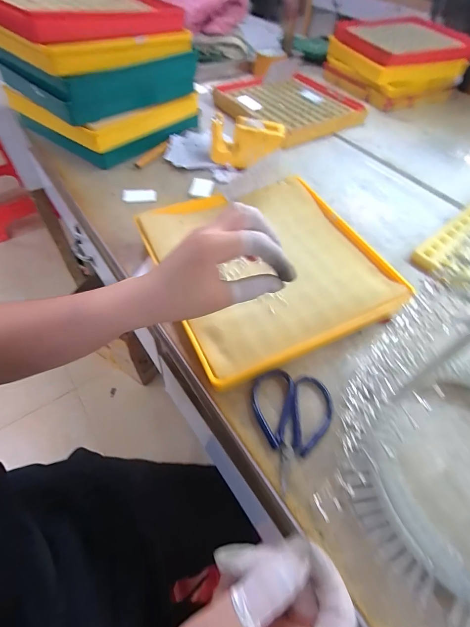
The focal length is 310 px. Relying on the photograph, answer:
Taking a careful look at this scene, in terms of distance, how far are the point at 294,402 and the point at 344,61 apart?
103.0 centimetres

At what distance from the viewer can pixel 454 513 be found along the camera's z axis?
267 mm

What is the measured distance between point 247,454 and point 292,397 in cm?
7.2

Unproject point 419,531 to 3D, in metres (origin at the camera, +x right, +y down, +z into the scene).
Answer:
(0.142, 0.168, 0.237)

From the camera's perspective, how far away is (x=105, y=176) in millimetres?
551

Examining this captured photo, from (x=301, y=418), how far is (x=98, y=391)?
93.6cm

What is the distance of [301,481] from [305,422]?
0.052 metres

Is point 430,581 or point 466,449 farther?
point 466,449

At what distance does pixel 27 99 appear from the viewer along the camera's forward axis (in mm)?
541

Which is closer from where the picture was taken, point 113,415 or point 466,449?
point 466,449

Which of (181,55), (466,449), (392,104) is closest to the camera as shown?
(466,449)

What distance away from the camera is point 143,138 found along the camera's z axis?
58.3cm

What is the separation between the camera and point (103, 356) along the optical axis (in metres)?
1.091

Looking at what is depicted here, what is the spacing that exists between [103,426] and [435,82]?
1401mm

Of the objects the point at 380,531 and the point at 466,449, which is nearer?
the point at 380,531

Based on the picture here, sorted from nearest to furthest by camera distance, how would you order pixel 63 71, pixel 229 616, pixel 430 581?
pixel 229 616, pixel 430 581, pixel 63 71

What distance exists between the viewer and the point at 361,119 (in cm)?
72.9

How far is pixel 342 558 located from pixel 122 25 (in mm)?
721

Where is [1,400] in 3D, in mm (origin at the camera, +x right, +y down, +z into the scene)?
(-730, 273, 961)

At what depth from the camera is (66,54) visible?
17.05 inches

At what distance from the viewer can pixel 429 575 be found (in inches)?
9.30

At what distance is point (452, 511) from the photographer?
269 mm

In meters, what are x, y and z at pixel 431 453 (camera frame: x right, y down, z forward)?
(0.195, 0.139, 0.305)
